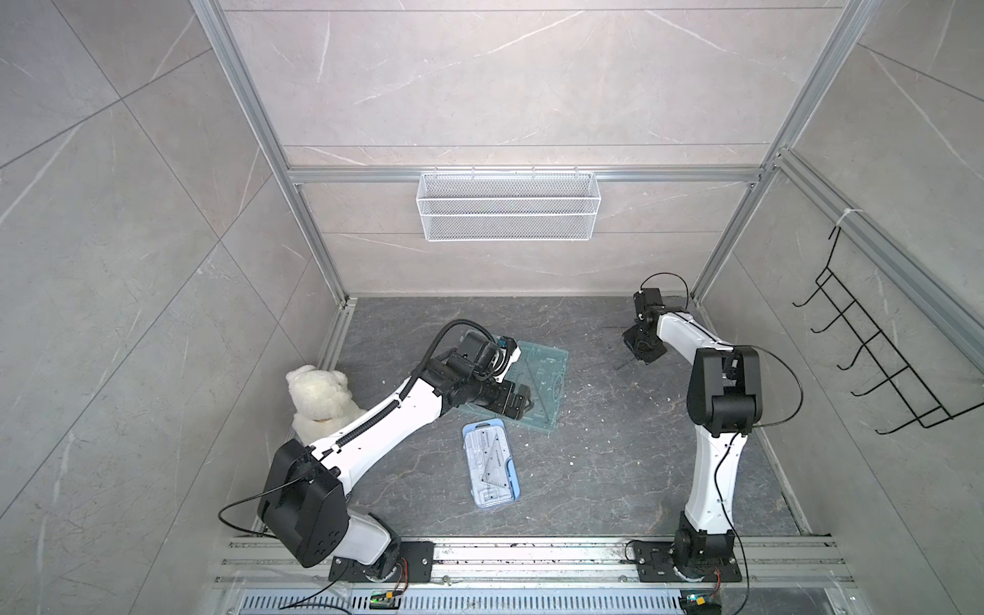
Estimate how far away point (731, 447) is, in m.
0.603
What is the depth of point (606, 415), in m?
0.964
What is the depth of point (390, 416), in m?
0.503
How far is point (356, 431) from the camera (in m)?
0.466
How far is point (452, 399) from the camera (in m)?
0.578
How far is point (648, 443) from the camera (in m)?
0.919
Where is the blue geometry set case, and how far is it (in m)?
(494, 476), 0.849 m
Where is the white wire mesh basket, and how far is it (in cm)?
(552, 211), 90.0 cm
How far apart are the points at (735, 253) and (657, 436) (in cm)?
59.9
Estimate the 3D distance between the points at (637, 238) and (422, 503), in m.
0.912
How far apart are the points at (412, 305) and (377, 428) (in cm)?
76.2
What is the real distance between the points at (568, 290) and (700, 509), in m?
0.774
